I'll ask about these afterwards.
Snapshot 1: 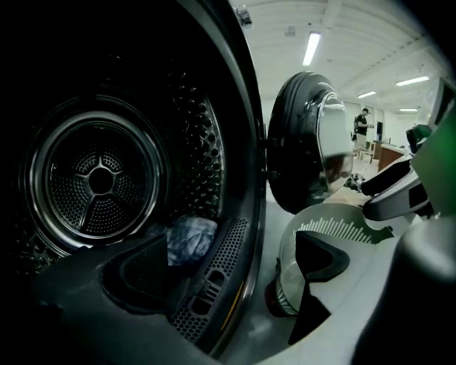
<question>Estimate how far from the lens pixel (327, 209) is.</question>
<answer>0.279 metres.</answer>
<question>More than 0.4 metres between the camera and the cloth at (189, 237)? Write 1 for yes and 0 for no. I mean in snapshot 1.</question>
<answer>0</answer>
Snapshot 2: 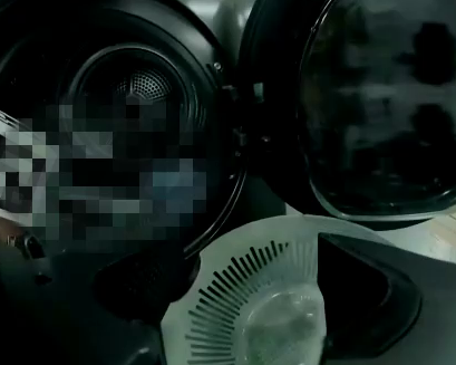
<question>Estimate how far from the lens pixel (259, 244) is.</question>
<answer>0.308 metres.</answer>
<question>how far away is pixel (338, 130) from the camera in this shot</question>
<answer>0.141 metres.</answer>
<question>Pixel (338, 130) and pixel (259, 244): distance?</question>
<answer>0.241 metres.</answer>
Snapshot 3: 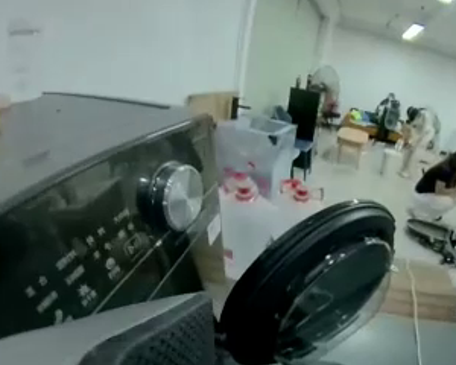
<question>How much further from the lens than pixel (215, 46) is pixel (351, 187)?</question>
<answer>1.054 metres.</answer>
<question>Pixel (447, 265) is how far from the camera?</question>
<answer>1.180 metres.</answer>
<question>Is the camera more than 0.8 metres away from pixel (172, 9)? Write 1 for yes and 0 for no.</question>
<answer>1</answer>
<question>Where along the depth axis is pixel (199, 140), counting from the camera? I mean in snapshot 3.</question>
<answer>0.290 metres.</answer>
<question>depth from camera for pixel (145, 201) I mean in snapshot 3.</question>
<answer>0.217 metres.</answer>
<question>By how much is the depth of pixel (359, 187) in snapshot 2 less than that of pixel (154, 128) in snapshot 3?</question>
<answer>0.063 metres.</answer>
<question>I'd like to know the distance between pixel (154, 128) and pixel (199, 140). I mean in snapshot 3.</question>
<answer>0.070 metres.</answer>
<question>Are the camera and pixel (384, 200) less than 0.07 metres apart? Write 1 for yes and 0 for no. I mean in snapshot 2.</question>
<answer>0</answer>
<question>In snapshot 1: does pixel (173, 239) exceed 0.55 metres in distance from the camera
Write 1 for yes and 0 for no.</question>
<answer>0</answer>
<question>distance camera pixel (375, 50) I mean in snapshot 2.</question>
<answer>0.085 metres.</answer>
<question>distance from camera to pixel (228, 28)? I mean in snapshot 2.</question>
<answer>0.170 metres.</answer>
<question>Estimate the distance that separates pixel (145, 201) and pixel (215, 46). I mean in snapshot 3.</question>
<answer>1.611 metres.</answer>
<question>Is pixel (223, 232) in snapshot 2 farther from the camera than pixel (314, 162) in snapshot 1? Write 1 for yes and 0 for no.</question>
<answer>1</answer>
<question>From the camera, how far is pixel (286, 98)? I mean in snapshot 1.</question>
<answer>0.169 metres.</answer>
